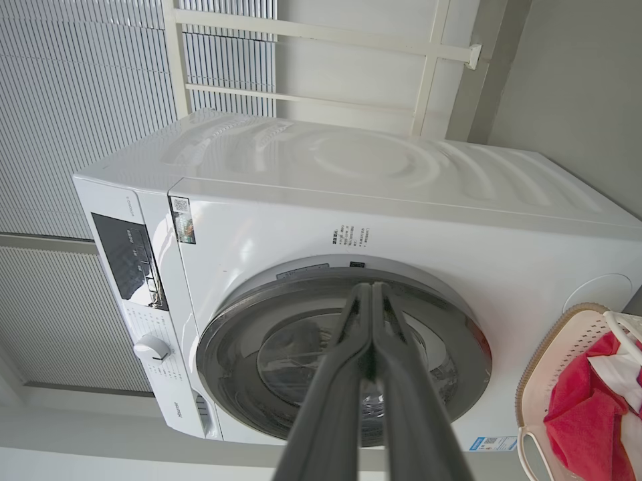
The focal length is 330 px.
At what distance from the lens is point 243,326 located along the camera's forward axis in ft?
1.566

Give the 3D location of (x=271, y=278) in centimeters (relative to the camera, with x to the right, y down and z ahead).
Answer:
(-6.4, 5.1, 44.0)

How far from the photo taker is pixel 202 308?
0.510 m

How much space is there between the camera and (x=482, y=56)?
97.3cm

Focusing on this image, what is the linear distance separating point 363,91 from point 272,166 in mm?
798

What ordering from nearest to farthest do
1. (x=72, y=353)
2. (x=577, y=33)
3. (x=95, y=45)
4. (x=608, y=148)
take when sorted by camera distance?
(x=608, y=148) → (x=577, y=33) → (x=95, y=45) → (x=72, y=353)

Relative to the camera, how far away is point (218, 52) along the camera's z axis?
112.9cm

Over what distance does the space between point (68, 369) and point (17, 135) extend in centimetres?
142.3

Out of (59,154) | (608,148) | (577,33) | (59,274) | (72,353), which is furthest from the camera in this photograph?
(72,353)

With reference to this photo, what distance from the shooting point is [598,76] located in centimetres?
56.3

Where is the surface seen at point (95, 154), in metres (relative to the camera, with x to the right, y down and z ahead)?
(-0.870, -0.333, 1.363)

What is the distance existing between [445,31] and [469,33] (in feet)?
0.274

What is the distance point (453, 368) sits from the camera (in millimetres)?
493

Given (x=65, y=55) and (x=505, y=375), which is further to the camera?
(x=65, y=55)

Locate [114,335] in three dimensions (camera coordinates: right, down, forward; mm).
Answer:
(-1110, 517, 1895)

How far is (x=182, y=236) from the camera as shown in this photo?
1.450ft

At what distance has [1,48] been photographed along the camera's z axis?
1181mm

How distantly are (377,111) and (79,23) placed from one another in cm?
102.0

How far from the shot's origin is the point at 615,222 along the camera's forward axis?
1.397ft

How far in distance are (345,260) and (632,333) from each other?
35.4cm

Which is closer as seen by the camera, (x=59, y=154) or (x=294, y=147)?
(x=294, y=147)

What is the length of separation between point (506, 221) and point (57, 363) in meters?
2.551

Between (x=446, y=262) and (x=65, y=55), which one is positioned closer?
(x=446, y=262)
